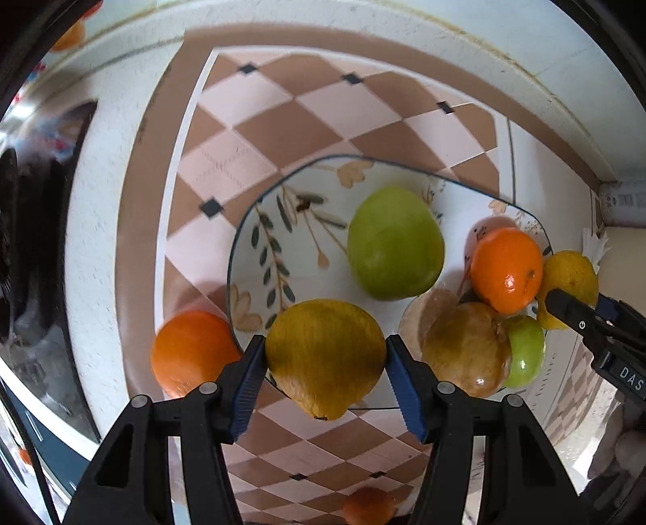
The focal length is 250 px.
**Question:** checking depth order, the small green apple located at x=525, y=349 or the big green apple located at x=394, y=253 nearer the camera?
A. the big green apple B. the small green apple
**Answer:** A

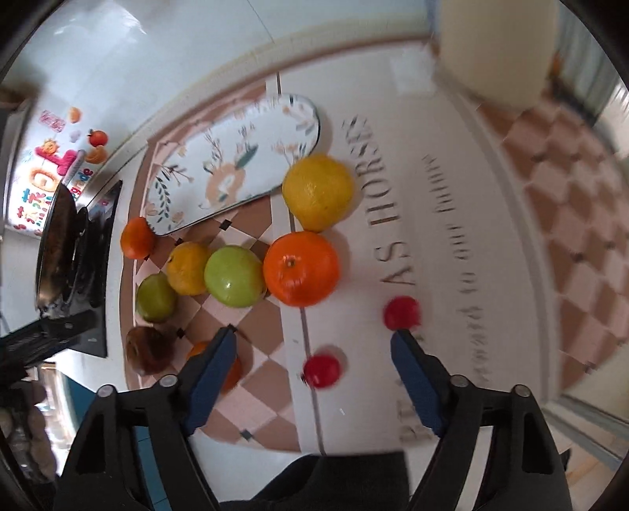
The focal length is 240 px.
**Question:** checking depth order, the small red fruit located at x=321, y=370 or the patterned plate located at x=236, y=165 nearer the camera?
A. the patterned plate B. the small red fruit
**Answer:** B

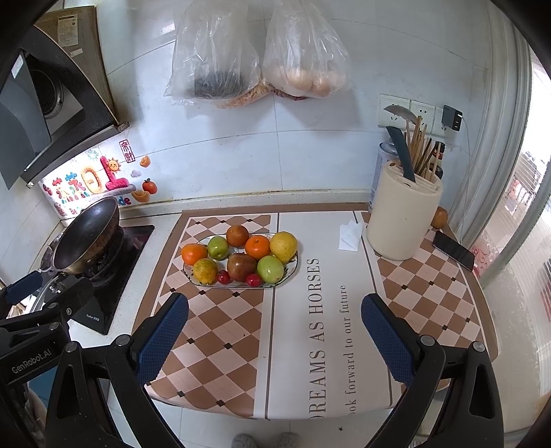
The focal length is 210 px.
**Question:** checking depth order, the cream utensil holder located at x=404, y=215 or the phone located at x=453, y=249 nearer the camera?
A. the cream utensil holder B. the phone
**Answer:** A

